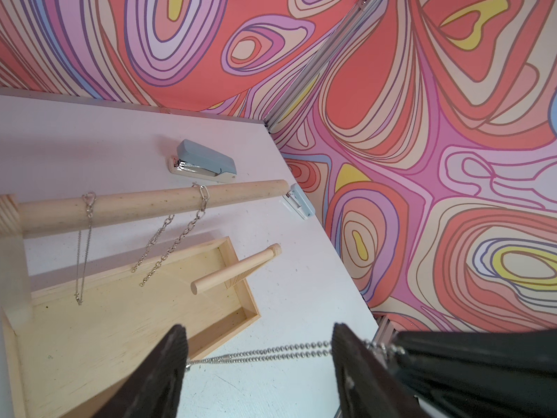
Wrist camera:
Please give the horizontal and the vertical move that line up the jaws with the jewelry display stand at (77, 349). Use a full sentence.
In its own frame, the gripper should go toward the jewelry display stand by 21.6 cm to the left and 18.1 cm down.
